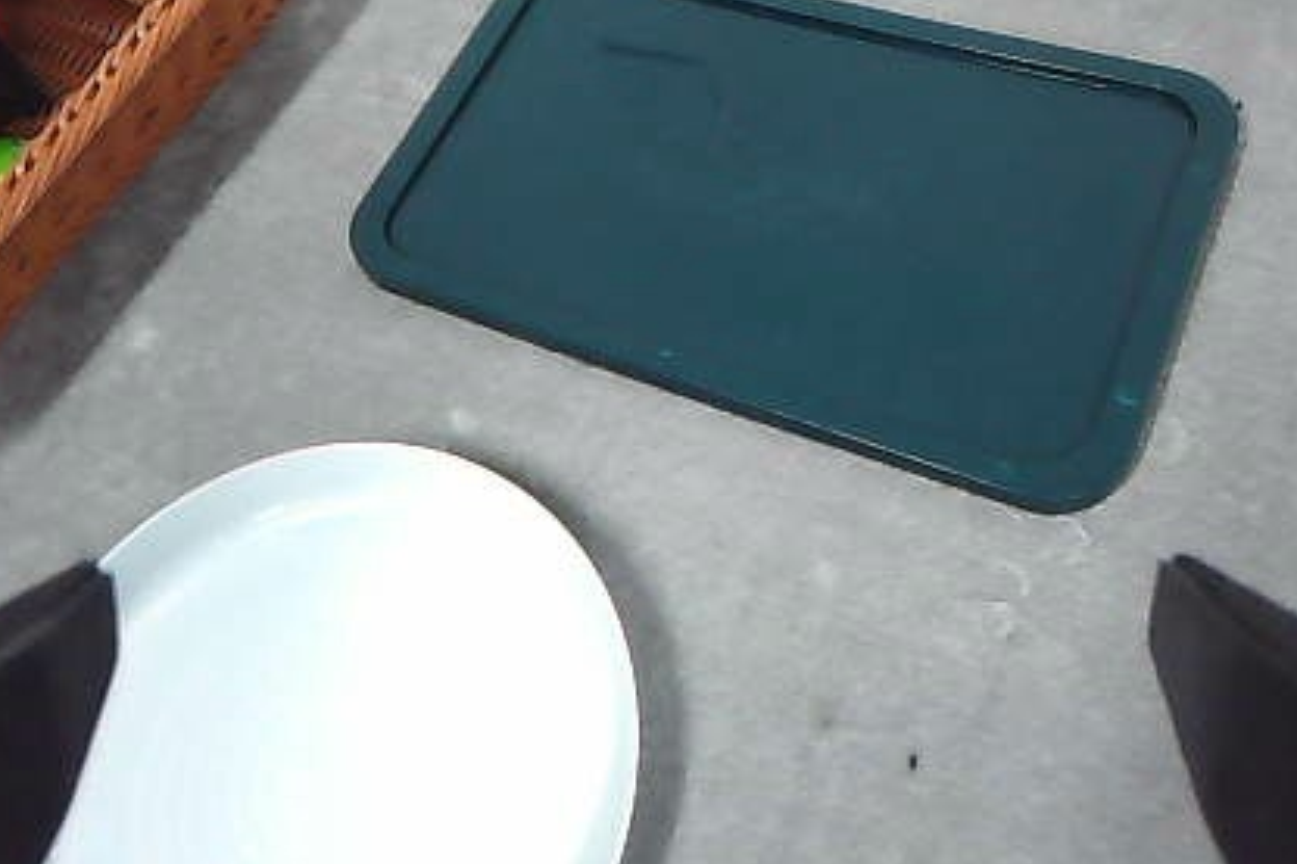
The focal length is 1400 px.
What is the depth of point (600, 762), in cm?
37.1
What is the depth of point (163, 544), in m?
0.420
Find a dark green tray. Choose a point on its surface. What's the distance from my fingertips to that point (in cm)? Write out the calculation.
Where the fingertips would meet: at (644, 604), depth ≈ 12.3 cm
Dark green tray: at (896, 238), depth ≈ 44.8 cm
Ahead = object depth − fingertip depth = 44.8 − 12.3 = 32.5 cm
Right of the fingertips ≈ 8.3 cm
Down from the fingertips ≈ -3.9 cm
Total distance = √(ahead² + right² + down²) = √(32.5² + 8.3² + (-3.9)²) = 33.8 cm
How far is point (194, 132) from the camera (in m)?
0.535
